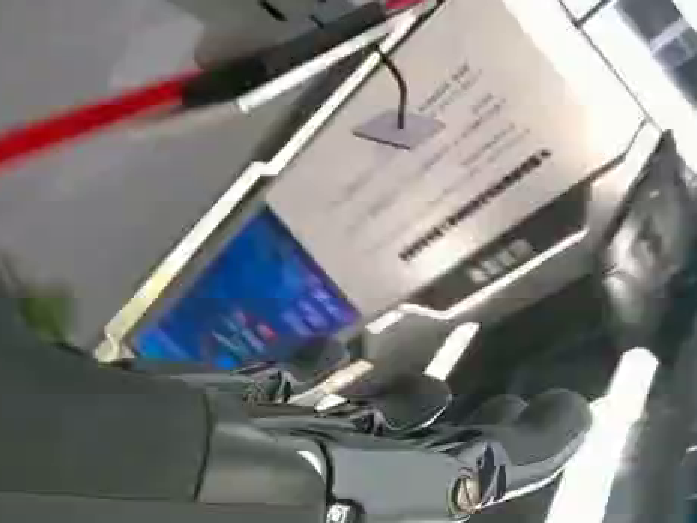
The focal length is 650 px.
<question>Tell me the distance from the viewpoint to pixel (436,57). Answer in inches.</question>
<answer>196.5</answer>
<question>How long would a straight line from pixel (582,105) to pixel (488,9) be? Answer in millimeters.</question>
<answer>1015</answer>
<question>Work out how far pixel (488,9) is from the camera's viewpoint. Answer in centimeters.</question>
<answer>482.8</answer>
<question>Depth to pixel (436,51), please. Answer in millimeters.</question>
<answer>4985</answer>
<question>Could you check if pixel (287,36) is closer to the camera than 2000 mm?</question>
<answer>Yes.</answer>
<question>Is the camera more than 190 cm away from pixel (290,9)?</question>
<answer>No.</answer>
